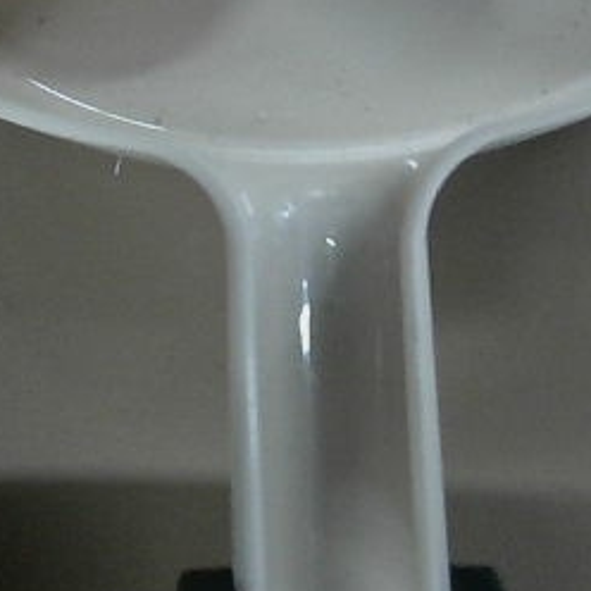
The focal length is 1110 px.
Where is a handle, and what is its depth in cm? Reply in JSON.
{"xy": [332, 358], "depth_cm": 16.0}
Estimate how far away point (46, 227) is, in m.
0.24
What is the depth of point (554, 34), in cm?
21.8
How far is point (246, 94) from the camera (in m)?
0.22
